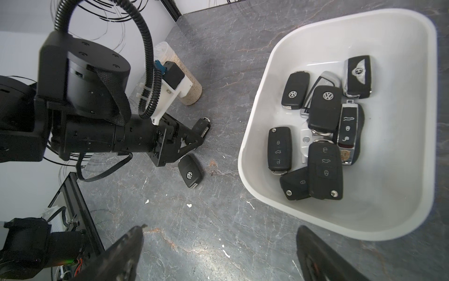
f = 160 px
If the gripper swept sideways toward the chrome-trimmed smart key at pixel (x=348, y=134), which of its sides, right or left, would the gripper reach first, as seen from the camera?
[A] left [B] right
[A] left
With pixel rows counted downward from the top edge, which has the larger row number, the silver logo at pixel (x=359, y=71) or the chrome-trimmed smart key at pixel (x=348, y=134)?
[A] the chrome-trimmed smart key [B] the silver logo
[A] the chrome-trimmed smart key
